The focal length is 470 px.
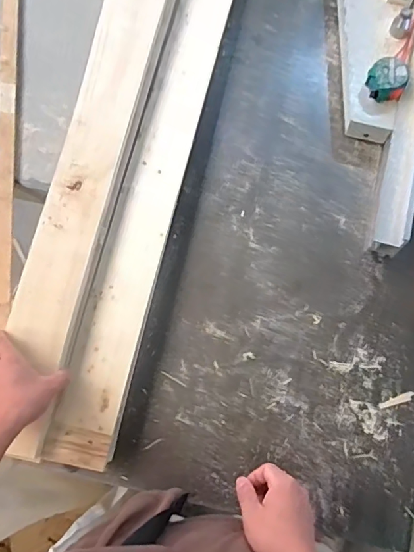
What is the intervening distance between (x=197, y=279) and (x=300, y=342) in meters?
0.196

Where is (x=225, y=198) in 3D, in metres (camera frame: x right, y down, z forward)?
(0.033, -0.129, 0.832)

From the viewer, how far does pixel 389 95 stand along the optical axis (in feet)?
2.678

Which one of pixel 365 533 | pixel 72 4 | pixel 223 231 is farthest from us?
pixel 72 4

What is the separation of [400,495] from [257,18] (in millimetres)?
872

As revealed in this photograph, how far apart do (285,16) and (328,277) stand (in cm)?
51.3

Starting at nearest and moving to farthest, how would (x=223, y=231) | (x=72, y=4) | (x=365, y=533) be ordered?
(x=365, y=533)
(x=223, y=231)
(x=72, y=4)

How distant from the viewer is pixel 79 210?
0.736m

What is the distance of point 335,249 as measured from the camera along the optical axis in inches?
31.48

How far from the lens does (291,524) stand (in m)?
0.476

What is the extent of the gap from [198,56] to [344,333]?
53.6 centimetres

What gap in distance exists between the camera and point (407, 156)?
794 mm

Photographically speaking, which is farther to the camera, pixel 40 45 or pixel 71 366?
pixel 40 45

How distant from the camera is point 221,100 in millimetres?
886

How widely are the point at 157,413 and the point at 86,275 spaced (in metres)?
0.232

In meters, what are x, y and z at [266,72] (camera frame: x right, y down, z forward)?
(0.111, -0.366, 0.911)

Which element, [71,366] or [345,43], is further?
[345,43]

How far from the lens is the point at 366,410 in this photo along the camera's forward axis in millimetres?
714

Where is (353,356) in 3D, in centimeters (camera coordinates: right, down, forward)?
(23.7, 13.2, 74.4)

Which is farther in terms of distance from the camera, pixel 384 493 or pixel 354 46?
pixel 354 46

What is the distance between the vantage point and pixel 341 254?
0.797m

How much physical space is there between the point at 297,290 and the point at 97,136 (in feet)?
1.315

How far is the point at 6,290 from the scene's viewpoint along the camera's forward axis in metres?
0.751
